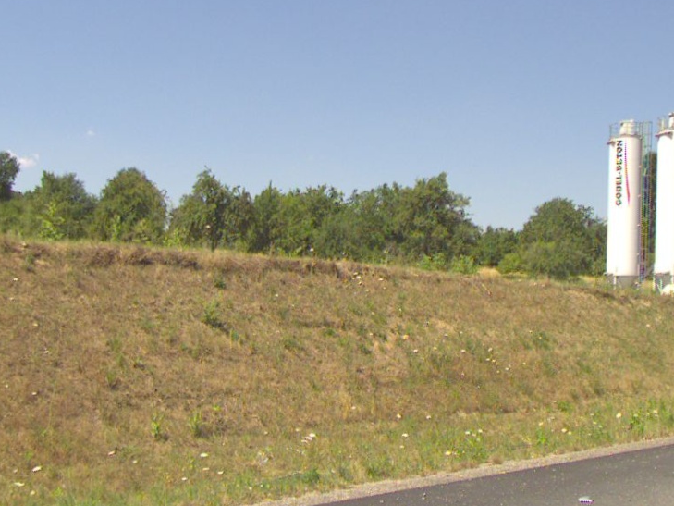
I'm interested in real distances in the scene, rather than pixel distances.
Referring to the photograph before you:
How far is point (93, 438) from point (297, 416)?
3.46 m

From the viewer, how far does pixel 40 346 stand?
12.0 m

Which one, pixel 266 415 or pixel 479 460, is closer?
pixel 479 460

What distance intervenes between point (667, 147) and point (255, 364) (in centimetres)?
7511

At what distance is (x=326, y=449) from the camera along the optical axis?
12.5 meters

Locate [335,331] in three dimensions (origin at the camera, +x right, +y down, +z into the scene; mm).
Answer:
(-65, 1371, 16617)

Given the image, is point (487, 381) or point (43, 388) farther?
point (487, 381)

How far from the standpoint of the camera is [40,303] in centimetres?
1301

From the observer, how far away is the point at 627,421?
54.9 ft

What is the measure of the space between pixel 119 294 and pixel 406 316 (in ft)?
22.0

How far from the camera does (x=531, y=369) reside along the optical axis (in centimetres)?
1917

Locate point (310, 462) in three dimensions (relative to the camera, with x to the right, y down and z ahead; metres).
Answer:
(-0.36, 2.60, 11.67)

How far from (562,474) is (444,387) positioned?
6844 mm

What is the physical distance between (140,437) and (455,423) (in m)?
5.56

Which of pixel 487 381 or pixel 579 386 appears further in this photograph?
pixel 579 386

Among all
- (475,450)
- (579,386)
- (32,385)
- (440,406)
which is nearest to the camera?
(32,385)

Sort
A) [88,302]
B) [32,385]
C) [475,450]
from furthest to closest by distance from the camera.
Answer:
[88,302]
[475,450]
[32,385]

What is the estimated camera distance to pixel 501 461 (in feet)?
37.8

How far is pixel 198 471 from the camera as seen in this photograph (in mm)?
10649

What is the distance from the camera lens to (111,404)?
11568 millimetres

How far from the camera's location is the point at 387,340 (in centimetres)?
1737

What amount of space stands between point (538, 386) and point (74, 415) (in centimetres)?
1035

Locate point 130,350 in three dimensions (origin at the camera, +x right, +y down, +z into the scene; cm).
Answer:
(-300, 135, 1300)
